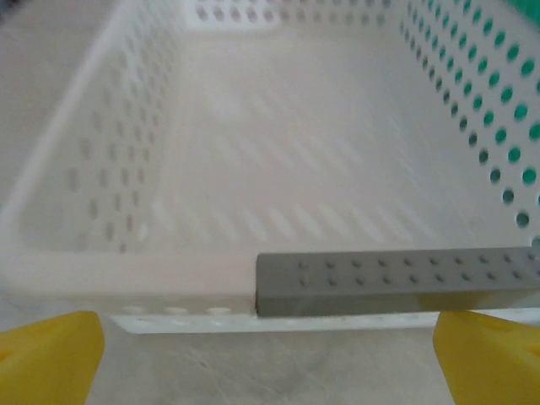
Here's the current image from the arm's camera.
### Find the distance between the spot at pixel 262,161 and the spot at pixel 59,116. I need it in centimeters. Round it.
12 cm

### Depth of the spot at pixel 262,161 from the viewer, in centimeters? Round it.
21 cm

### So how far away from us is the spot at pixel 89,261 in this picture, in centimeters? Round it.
8 cm

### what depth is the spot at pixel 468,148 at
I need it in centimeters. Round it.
20 cm

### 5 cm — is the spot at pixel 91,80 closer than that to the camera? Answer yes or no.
no

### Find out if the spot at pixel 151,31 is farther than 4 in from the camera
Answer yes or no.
yes

